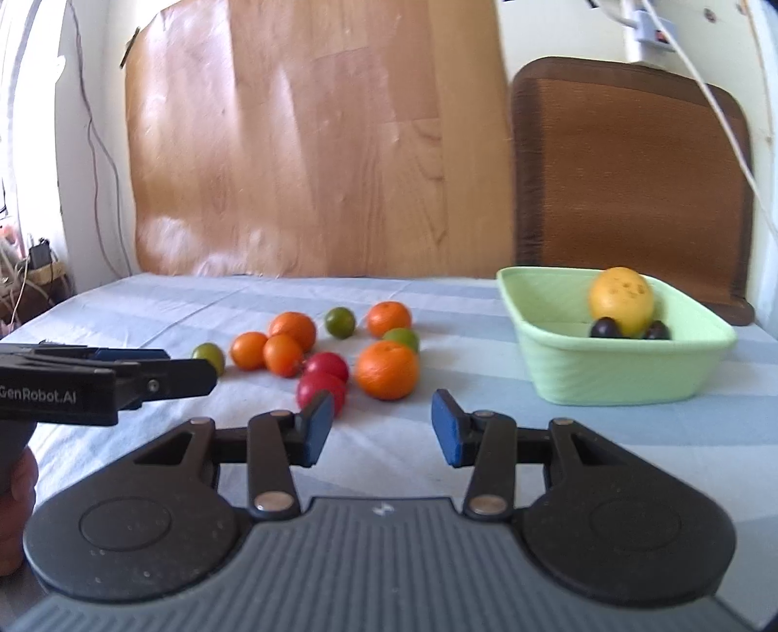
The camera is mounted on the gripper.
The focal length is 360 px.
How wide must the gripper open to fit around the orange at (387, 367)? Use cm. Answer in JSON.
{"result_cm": 4.0}

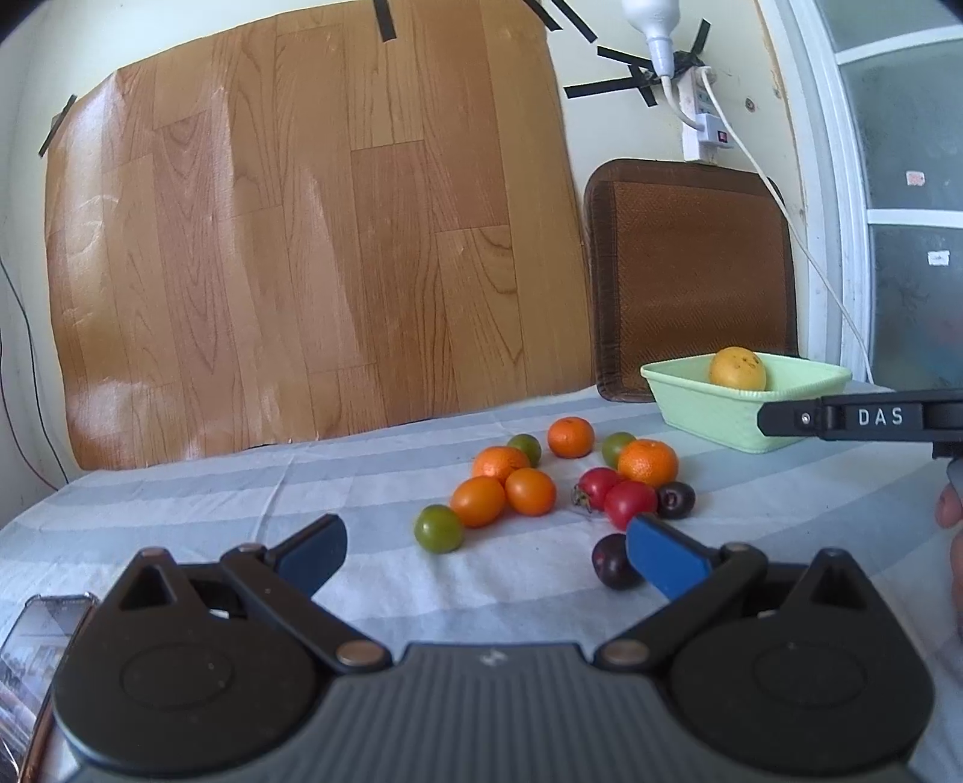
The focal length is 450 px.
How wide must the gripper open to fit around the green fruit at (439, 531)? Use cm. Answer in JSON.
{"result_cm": 2.8}

